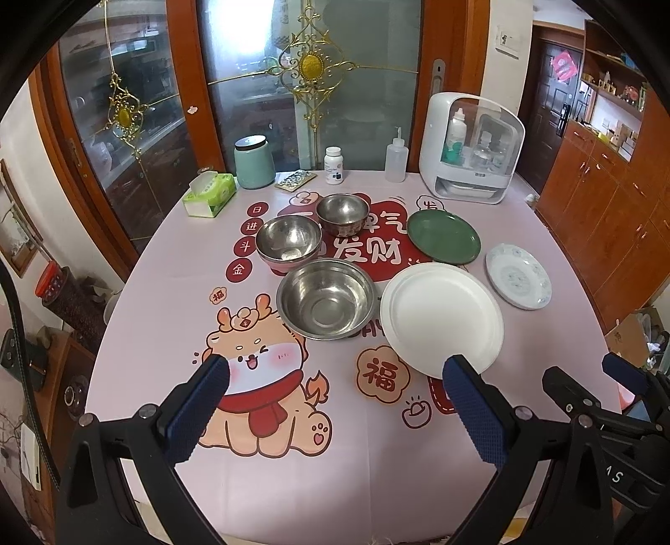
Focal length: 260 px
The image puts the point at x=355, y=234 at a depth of 55 centimeters.
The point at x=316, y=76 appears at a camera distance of 53 centimeters.
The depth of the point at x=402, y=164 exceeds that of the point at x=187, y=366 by 29 centimeters.
